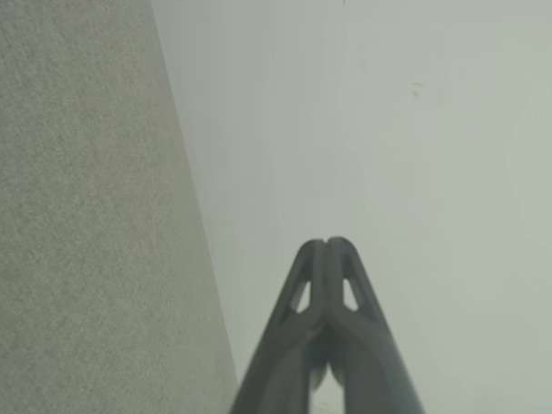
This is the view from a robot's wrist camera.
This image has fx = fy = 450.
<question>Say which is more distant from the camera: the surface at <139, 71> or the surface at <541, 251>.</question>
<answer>surface at <541, 251></answer>
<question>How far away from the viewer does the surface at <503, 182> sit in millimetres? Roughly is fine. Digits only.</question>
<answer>537</answer>
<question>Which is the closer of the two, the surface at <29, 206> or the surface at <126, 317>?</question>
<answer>surface at <29, 206></answer>
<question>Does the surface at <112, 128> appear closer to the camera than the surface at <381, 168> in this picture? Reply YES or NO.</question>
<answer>YES</answer>
